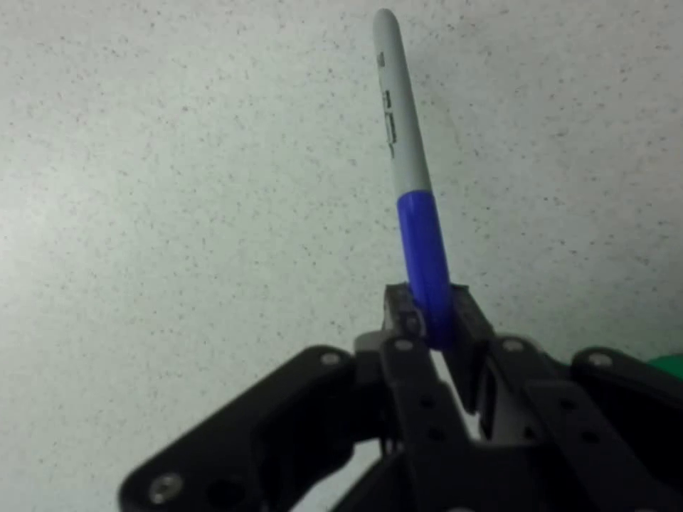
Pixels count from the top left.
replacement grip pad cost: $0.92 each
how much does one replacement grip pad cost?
One replacement grip pad costs $0.92.
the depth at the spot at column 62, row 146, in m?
0.279
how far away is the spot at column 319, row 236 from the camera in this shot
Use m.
0.264
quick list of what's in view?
marker, black gripper, speckled surface, bit of something green
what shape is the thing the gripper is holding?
It's long and thin, like a stick with a rounded end.
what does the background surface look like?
It's a pale surface with small dark speckles all over.
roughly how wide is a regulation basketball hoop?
A regulation basketball hoop is about 18 inches (46 cm) across on the inside.
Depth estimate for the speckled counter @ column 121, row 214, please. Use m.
0.280
